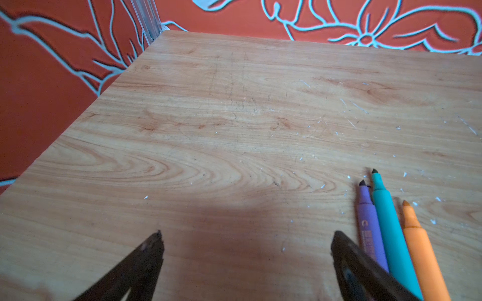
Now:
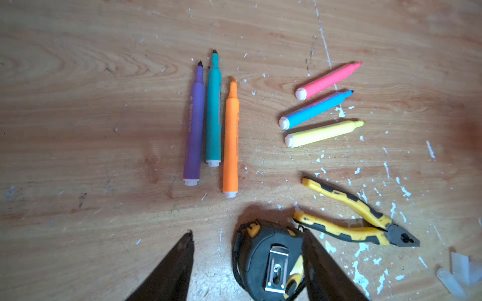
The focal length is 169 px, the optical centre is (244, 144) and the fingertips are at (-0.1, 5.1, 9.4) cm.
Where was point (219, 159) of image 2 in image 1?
out of view
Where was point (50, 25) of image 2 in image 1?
[236, 147]
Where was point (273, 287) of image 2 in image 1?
out of view
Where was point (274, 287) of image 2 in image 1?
out of view
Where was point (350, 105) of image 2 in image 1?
out of view
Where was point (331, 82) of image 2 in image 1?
out of view
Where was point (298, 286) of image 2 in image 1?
out of view
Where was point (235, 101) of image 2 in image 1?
[425, 234]
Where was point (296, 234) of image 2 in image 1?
out of view
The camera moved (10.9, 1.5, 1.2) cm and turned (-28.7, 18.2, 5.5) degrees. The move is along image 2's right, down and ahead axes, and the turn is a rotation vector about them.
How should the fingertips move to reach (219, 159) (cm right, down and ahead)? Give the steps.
Same point in image 1: out of view, so can't triangulate
Depth: about 17.1 cm
Right of the camera = (x - centre x) * depth / focal length = (219 - 244) * 17.1 / 169 = -2.5 cm
Down from the camera = (y - centre y) * depth / focal length = (159 - 144) * 17.1 / 169 = 1.5 cm
Offset = (right, down, depth) - fingertips = (-2.5, 1.5, 17.1) - (-0.1, 5.1, 9.4) = (-2.4, -3.6, 7.7) cm
If I closed now, would that point be between the fingertips? no
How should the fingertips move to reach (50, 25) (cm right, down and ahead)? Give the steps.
Same point in image 1: (236, 147)
Lens distortion: small
Without the rotation = (236, 147) rotated by (28.7, -18.2, -5.5) degrees = (169, 55)
Parallax in x = 169 - 50 = 119 px
Pixels from centre = 169 - 244 = -75 px
Depth = (focal length * move right - pixels from centre * move ahead) / parallax = (169 * 10.9 - (-75) * 1.2) / 119 = (1842.1 - (-90)) / 119 = 1932.1 / 119 = 16.2 cm
Right of the camera: about -18.7 cm
Down from the camera: about -10.7 cm
Offset = (right, down, depth) - fingertips = (-18.7, -10.7, 16.2) - (-0.1, 5.1, 9.4) = (-18.6, -15.8, 6.8) cm
If I closed now, would that point be between the fingertips? no
